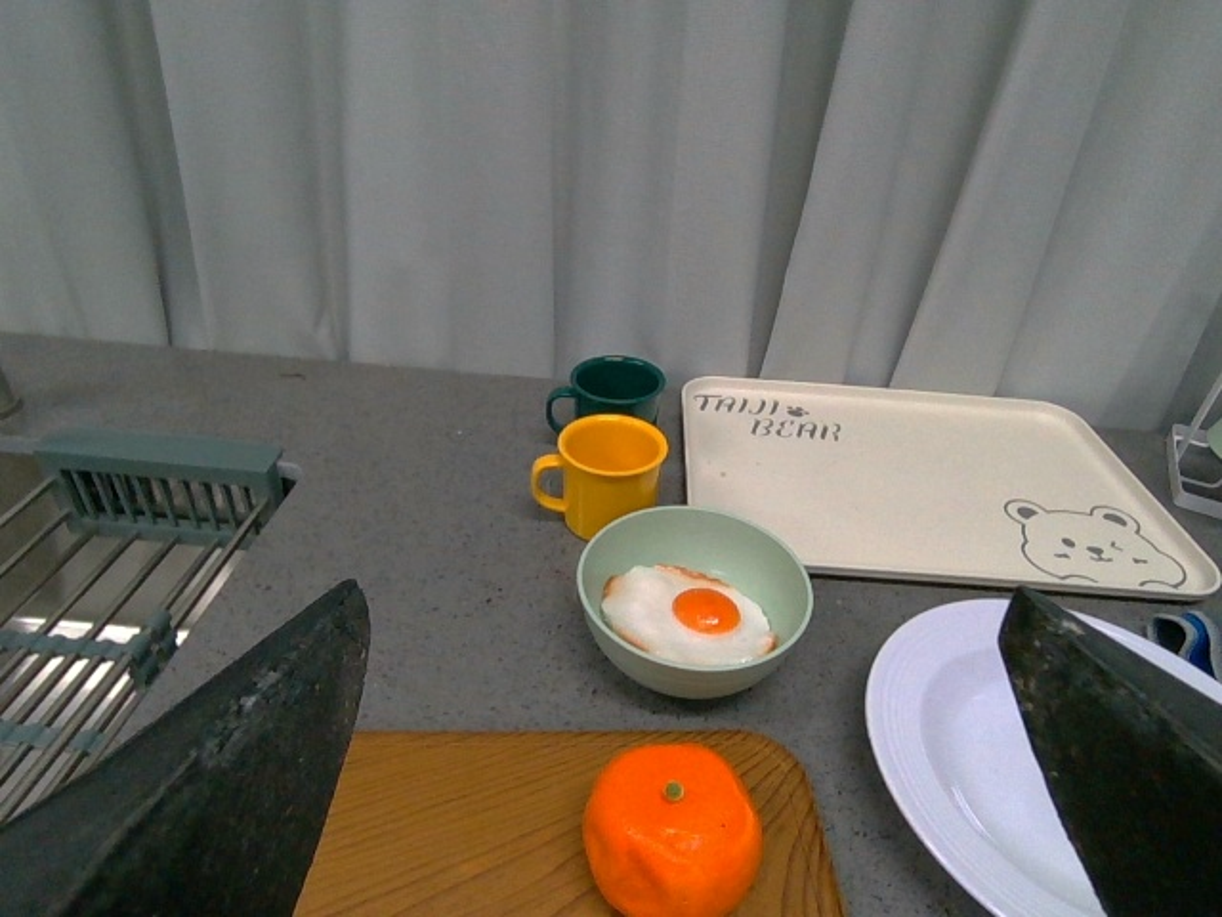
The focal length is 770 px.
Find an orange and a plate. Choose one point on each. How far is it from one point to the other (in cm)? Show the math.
Orange: at (673, 830), depth ≈ 29.5 cm
Plate: at (957, 747), depth ≈ 40.6 cm
Difference across the image ≈ 16.2 cm
Depth difference = 40.6 − 29.5 = 11.1 cm
Distance = √(difference across the image² + depth difference²) = √(16.2² + 11.1²) = 19.6 cm
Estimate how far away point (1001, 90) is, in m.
0.57
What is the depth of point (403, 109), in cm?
62.8
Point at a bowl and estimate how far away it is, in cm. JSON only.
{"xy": [692, 675], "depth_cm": 38.4}
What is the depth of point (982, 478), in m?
0.65
